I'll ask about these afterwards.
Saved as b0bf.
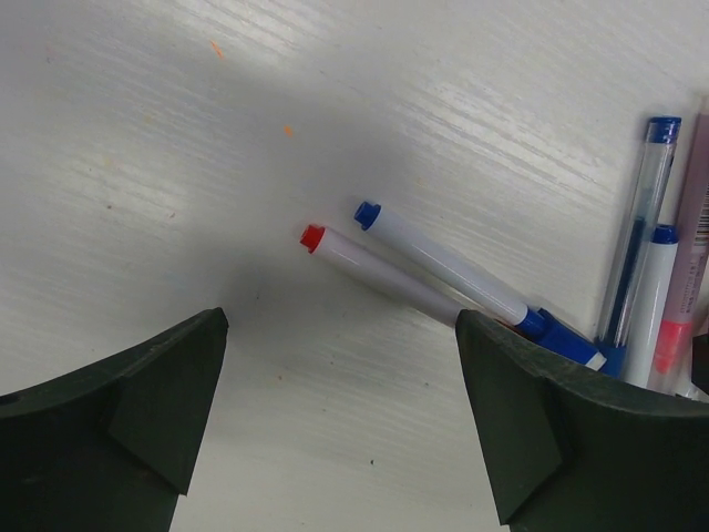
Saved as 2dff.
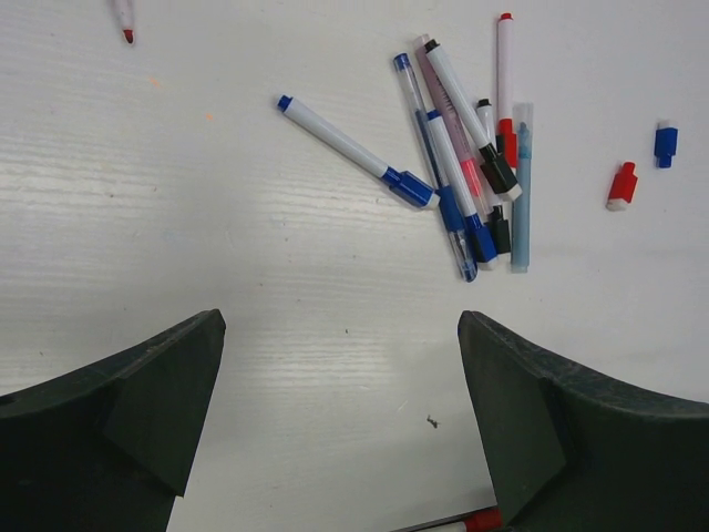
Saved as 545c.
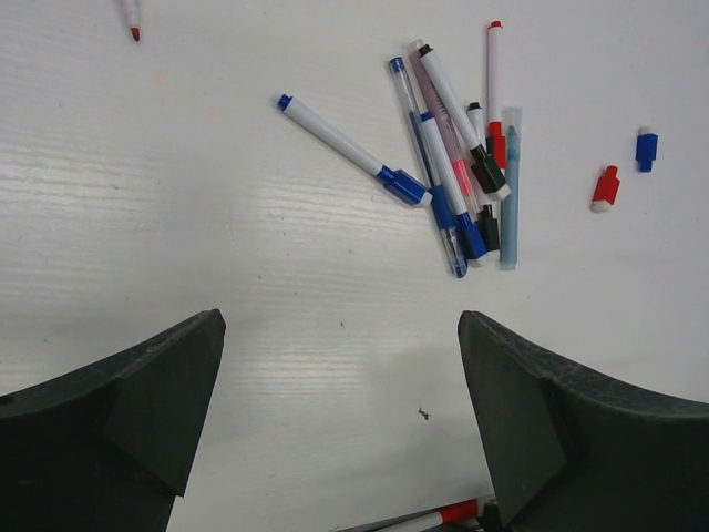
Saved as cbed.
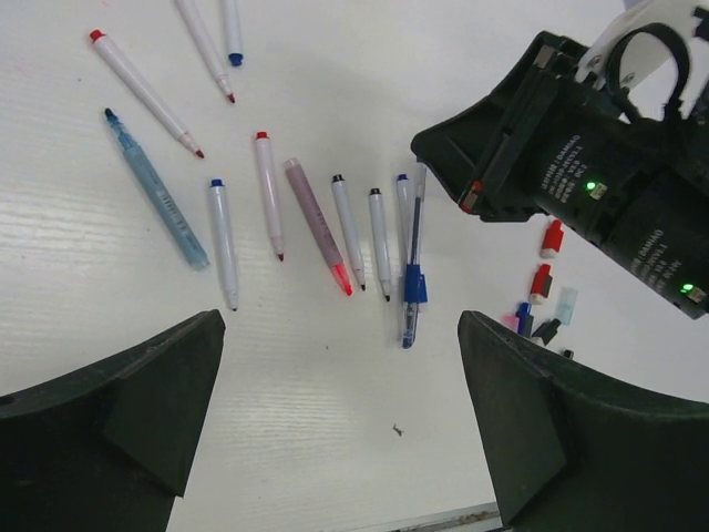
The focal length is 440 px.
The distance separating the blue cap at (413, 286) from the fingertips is 0.199 meters.
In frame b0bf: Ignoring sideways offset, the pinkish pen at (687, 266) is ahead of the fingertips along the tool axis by 0.016 meters.
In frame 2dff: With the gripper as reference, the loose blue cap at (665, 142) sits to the right.
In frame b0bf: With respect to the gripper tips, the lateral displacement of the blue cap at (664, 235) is 0.113 meters right.
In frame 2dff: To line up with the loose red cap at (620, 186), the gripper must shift right.
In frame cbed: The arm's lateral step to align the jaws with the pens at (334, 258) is 0.010 meters left.
